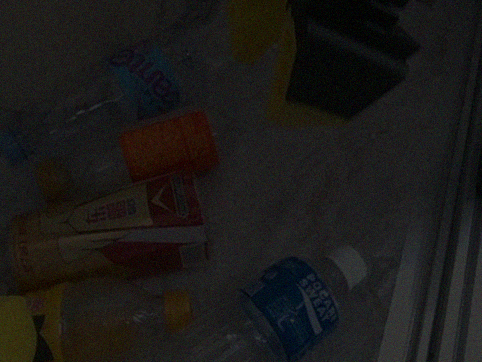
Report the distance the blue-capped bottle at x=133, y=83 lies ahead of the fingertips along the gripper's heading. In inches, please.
13.7

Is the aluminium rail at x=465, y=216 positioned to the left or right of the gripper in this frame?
right

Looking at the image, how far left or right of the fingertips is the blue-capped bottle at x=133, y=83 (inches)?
5.0 to the left

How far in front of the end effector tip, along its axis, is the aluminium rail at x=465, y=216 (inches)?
12.0

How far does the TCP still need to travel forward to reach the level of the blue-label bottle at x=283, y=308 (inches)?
6.8

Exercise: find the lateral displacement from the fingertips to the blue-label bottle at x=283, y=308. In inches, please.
0.2 to the right

